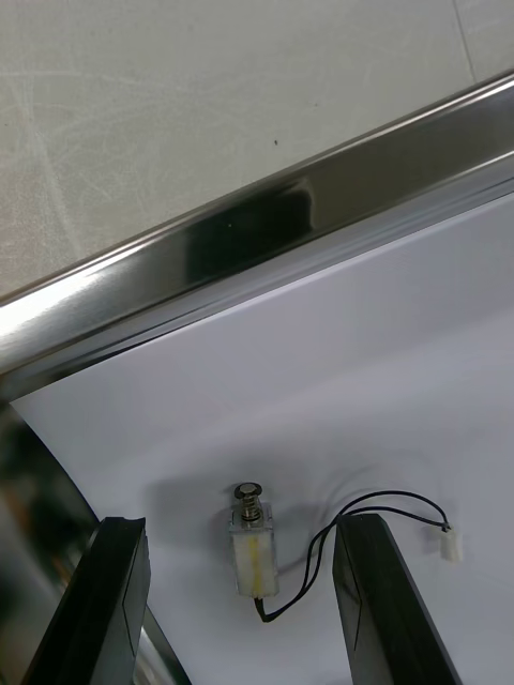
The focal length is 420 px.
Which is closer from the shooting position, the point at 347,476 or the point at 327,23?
the point at 327,23

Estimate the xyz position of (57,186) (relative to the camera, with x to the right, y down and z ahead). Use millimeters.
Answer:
(-44, -34, 97)

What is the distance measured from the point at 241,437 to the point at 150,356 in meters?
0.031

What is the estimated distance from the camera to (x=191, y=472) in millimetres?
109

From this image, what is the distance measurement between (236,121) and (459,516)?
0.115m

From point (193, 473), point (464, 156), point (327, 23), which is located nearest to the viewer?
point (464, 156)

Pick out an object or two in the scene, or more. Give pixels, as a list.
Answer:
- thin black wire (266,617)

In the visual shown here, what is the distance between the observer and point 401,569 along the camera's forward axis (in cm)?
8.2

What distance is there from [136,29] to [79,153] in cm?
2.9

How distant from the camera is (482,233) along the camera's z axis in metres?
0.095

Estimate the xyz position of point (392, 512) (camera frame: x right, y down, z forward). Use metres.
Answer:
(0.039, 0.048, 0.112)

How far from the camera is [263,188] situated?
0.066 m

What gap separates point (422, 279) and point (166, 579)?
0.105 metres

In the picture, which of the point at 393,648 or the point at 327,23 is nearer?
the point at 393,648

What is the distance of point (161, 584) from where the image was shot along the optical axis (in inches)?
4.63

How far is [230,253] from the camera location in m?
0.068

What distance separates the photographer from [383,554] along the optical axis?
0.279 ft

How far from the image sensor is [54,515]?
10.6 centimetres
